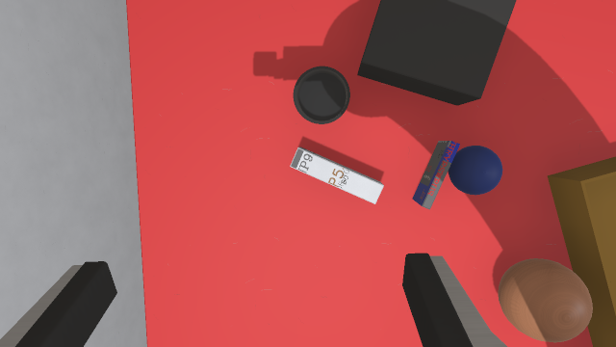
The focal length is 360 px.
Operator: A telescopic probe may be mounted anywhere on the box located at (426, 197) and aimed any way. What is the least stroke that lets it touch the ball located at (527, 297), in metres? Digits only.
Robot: 0.090
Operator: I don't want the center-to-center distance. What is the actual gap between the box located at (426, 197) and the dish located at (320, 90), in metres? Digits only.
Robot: 0.089
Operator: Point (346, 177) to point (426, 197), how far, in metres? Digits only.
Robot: 0.068
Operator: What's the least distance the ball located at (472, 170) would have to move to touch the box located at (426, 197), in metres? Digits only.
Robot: 0.005
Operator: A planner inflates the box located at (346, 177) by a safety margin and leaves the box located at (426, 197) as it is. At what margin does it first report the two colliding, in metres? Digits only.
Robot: 0.033
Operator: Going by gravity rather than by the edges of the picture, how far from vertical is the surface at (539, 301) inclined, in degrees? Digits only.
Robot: 54
